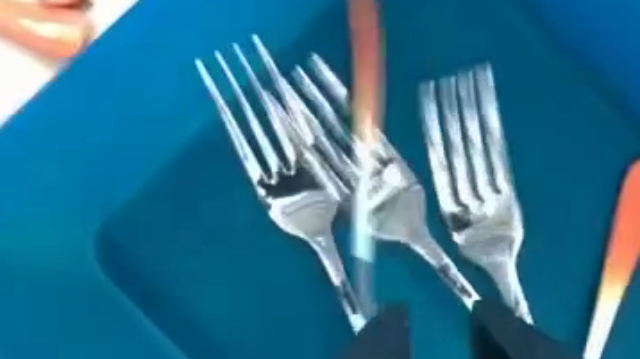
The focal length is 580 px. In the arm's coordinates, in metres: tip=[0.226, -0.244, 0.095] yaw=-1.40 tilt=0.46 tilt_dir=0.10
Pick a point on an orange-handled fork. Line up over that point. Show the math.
Orange-handled fork: pixel (360, 129)
Going straight down, the gripper lands at: (417, 315)
Error right in the image ≈ -0.020 m
Error up in the image ≈ 0.065 m
Image right, in the arm's axes = (cos(yaw), sin(yaw)) = (cos(-1.40), sin(-1.40)) = (0.170, -0.985)
Image up, in the arm's axes = (-sin(yaw), cos(yaw)) = (0.985, 0.170)
Move = error right × image right + error up × image up = -0.020 × (0.170, -0.985) + 0.065 × (0.985, 0.170) = (0.061, 0.031) m
New position = tip + move = (0.226, -0.244) + (0.061, 0.031) = (0.287, -0.213) m
Distance to move = √(0.061² + 0.031²) = 0.068 m
Lined up to begin with (within 0.02 m)? 0.068 ≥ 0.02, so no
